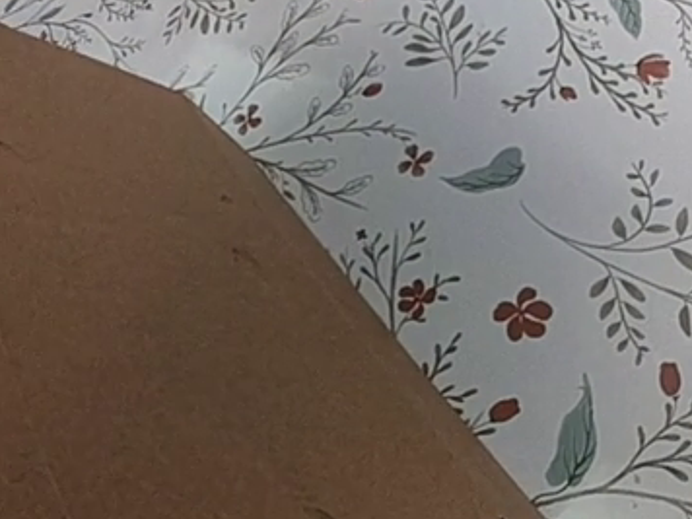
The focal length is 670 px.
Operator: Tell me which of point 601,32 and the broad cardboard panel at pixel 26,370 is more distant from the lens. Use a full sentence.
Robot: In this photo, of point 601,32 and the broad cardboard panel at pixel 26,370, the more distant one is point 601,32.
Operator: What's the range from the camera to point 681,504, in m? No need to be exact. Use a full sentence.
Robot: Point 681,504 is at a depth of 0.15m.
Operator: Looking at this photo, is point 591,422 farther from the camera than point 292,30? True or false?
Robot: false
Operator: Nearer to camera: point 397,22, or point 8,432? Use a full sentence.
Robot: Comparing point 397,22 with point 8,432, the nearer to the camera is point 8,432.
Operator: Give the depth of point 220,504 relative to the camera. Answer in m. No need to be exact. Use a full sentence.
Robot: Along the camera's viewing axis, point 220,504 is 0.08m out.
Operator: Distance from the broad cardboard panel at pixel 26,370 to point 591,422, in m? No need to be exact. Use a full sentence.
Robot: Going straight from point 591,422 to the broad cardboard panel at pixel 26,370 covers 0.15m.
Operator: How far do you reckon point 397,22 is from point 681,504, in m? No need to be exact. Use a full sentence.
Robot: Point 681,504 lies at a distance from point 397,22 of about 0.20m.
